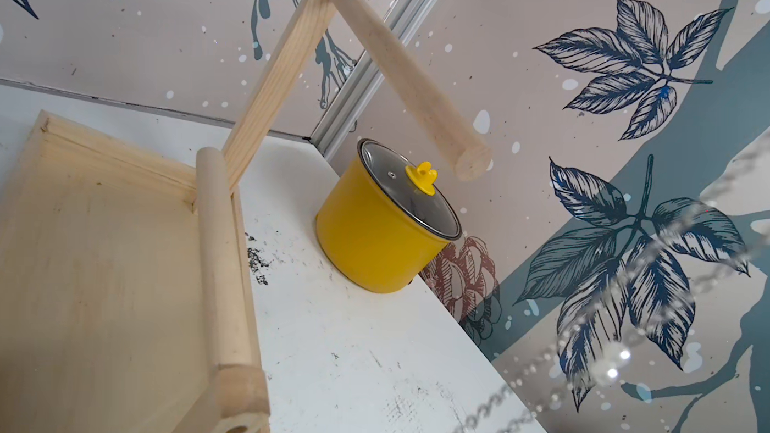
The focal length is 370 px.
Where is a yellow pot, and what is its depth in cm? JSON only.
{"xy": [387, 222], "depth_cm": 42.2}
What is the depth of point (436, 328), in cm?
54.4
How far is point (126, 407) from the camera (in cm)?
22.7
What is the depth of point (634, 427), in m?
0.574
